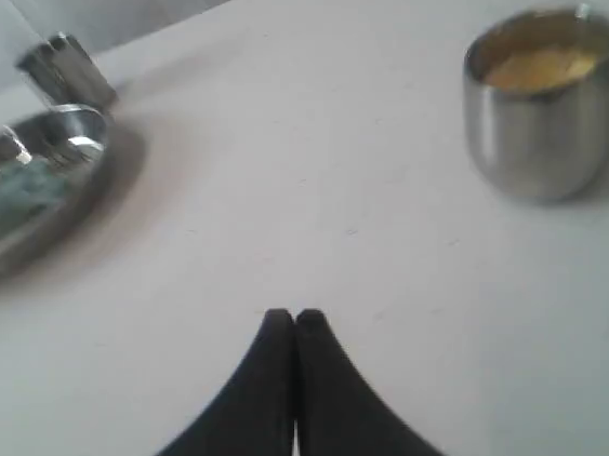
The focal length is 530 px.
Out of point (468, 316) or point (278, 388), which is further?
point (468, 316)

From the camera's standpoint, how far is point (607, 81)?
240 millimetres

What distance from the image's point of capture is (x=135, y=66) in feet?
2.223

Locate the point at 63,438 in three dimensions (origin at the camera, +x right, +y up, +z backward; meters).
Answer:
(-0.138, -0.120, -0.309)

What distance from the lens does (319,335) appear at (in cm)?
10.2

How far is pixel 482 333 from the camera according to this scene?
263mm

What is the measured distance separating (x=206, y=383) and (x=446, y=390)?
13.0 cm

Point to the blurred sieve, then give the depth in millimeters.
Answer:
(20, 186), 475 millimeters

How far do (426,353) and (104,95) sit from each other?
48.8 cm

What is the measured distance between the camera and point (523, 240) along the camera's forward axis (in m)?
0.288

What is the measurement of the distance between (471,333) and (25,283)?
13.76 inches

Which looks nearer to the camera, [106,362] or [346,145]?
[106,362]

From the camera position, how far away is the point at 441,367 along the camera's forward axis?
10.20 inches

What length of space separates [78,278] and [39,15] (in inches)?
20.32

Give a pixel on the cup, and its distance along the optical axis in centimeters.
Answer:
(541, 111), 24.2 centimeters

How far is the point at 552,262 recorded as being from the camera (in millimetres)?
273

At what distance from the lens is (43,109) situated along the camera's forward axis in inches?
25.97

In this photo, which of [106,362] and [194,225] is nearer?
[106,362]

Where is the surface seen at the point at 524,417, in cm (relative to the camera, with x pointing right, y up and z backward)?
(9.2, -7.9, -23.2)
